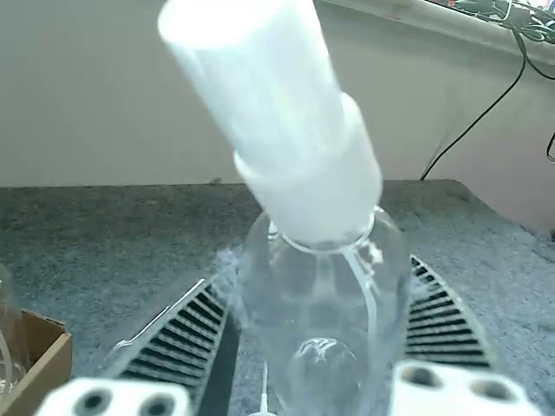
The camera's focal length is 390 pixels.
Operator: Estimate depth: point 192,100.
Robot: 432 mm
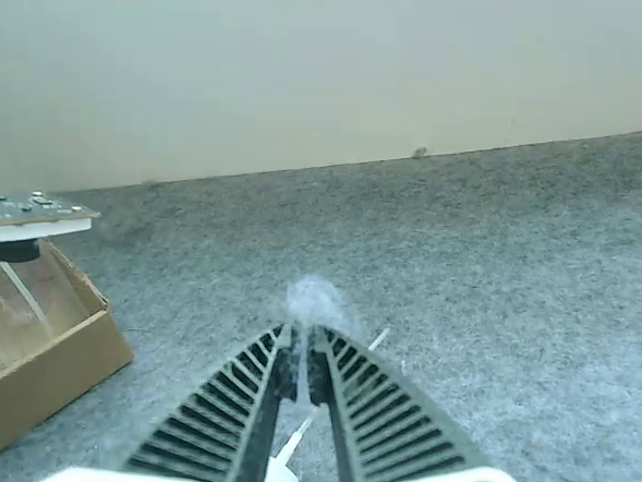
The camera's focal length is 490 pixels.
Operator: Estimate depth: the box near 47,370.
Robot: 263 mm
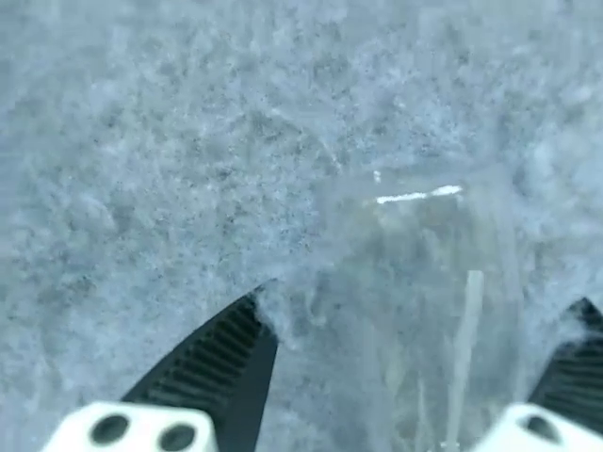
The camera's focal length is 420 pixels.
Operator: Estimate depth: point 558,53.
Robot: 113 mm
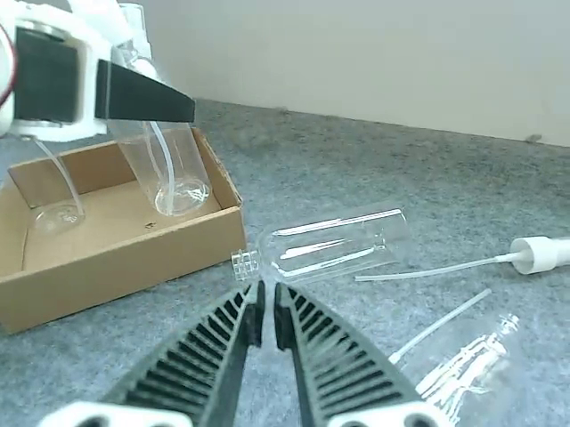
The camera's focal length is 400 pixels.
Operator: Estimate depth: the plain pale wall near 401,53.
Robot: 393 mm
